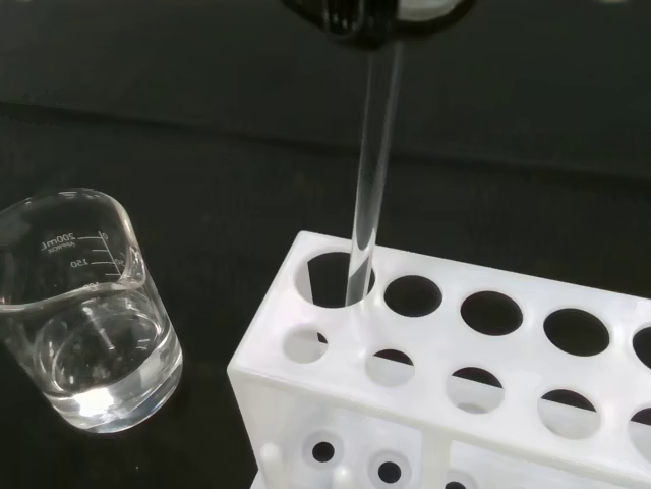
Determine whether the surface at <462, 55> is positioned farther from the camera than the surface at <398, 395>.
1. Yes
2. No
1.
Determine whether the surface at <278, 327> is positioned farther from the camera than the surface at <225, 73>.
1. No
2. Yes
1.
Determine whether the surface at <474, 84> is positioned farther from the camera than the surface at <403, 352>.
1. Yes
2. No
1.
How long would a straight line from the surface at <225, 73> to the surface at <403, 352> be?
1. 108 millimeters
2. 198 millimeters
3. 670 millimeters
4. 364 millimeters
4.
How much distance separates the camera from the surface at <174, 347>?
1. 1409 millimeters
2. 306 millimeters
3. 657 millimeters
2.
Let me check the distance from the surface at <474, 84> to the surface at <462, 55>.
1. 338 millimeters
2. 170 millimeters
3. 43 millimeters
4. 86 millimeters
3.
How far is the surface at <174, 347> away from the surface at <278, 327>?
1. 186 millimeters
2. 32 millimeters
3. 103 millimeters
4. 57 millimeters
3.
